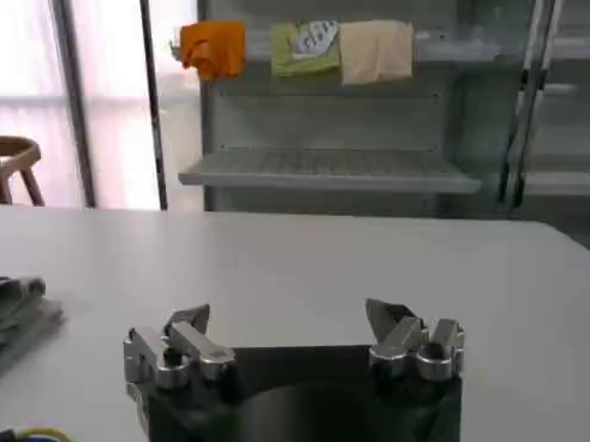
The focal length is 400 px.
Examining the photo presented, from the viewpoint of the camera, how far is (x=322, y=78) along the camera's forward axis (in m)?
1.103

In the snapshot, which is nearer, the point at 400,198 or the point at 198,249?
the point at 198,249

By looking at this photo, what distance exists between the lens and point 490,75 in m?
1.161

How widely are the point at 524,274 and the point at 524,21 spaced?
77.3 cm

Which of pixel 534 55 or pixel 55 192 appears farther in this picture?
pixel 55 192

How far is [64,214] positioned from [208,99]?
96.2 cm

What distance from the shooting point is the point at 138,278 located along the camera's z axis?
458mm

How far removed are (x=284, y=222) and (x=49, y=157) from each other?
5.887ft

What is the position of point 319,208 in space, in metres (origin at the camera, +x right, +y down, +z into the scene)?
(0.093, -0.049, 1.577)

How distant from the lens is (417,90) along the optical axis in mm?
1450

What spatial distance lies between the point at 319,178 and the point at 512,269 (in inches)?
29.32

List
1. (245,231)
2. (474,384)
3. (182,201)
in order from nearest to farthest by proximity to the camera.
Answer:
1. (474,384)
2. (245,231)
3. (182,201)

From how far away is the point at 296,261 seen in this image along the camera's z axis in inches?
20.01

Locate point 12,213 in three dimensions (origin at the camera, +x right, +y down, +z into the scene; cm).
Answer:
(-48.9, -1.4, 66.5)

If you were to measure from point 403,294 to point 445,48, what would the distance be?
2.936 ft

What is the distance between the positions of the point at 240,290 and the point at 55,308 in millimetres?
190

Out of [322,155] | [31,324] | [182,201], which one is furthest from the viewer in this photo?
[182,201]

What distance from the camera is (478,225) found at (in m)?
0.648

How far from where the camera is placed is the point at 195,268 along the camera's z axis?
484 mm

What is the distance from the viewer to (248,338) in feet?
1.166

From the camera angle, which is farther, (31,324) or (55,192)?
(55,192)

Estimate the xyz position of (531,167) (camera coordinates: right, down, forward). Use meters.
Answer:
(0.787, -0.177, 1.348)

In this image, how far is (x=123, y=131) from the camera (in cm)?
183.2
